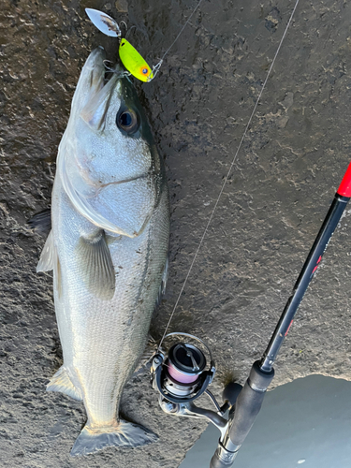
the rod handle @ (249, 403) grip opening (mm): 30
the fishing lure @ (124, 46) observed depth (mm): 371
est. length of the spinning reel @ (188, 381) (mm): 142
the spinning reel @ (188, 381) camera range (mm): 464
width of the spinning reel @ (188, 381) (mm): 85
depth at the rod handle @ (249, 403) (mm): 457
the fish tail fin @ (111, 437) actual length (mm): 113
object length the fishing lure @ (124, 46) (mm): 92
